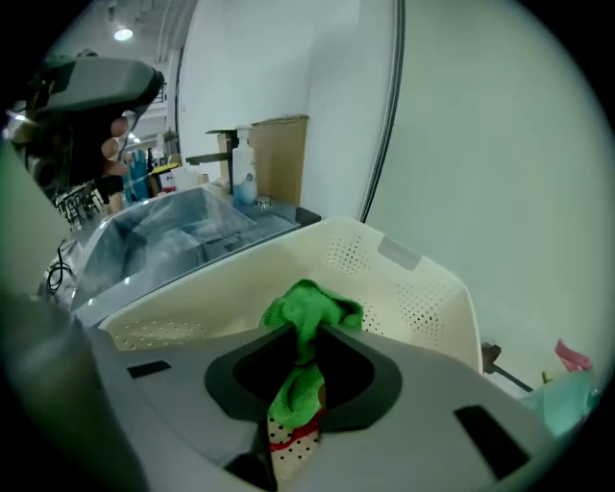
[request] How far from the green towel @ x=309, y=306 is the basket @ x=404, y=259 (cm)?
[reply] around 20.0 cm
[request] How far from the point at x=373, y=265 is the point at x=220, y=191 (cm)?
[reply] around 43.9 cm
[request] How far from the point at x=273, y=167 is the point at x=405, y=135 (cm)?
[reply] around 37.5 cm
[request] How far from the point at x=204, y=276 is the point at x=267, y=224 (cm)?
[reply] around 15.3 cm
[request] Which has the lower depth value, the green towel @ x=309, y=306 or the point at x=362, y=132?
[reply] the green towel @ x=309, y=306
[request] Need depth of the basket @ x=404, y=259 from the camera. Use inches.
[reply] around 8.7 in
